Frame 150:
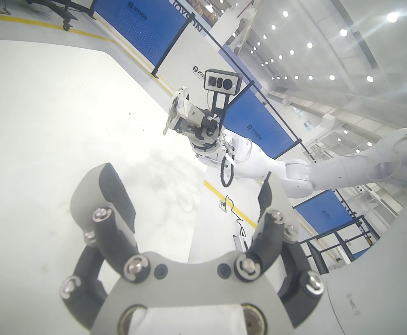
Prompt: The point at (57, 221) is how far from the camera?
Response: 18.9 cm

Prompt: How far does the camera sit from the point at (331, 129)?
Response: 484.0 cm

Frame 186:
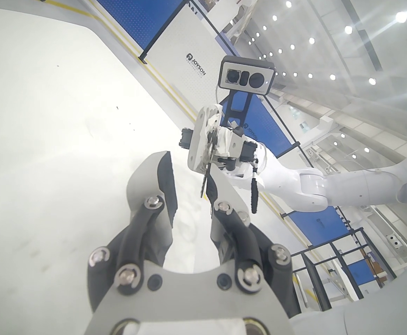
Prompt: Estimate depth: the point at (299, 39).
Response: 479.6 cm

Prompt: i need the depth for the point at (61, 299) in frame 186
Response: 14.1 cm

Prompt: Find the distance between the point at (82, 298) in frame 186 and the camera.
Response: 15.4 cm

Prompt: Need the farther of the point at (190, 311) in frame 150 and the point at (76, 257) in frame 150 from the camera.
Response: The point at (76, 257) in frame 150

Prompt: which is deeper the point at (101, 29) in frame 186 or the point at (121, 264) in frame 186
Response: The point at (101, 29) in frame 186

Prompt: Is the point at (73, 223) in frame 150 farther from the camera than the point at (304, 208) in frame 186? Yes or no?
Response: No

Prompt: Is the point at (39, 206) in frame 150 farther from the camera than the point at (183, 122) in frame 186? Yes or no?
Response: No

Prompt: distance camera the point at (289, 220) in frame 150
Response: 8.4 cm

